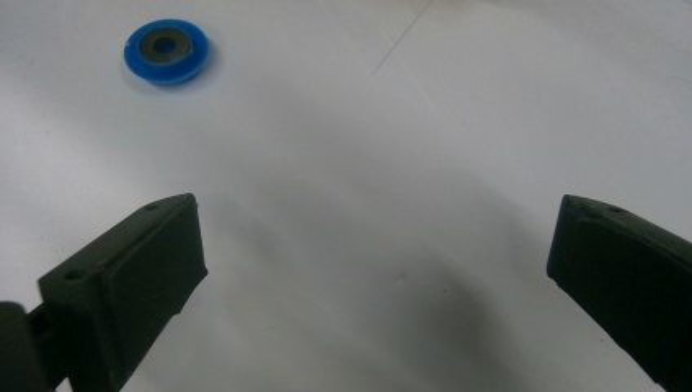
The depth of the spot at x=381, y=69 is 14.2 centimeters.
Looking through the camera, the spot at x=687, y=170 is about 14.0 centimeters away.
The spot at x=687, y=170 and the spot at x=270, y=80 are 16.8 centimeters apart.
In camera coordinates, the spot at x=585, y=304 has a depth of 8.0 centimeters.
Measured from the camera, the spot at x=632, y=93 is 15.1 centimeters away.
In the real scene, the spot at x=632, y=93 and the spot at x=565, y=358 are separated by 11.7 centimeters, point to point.
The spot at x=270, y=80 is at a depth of 13.5 centimeters.
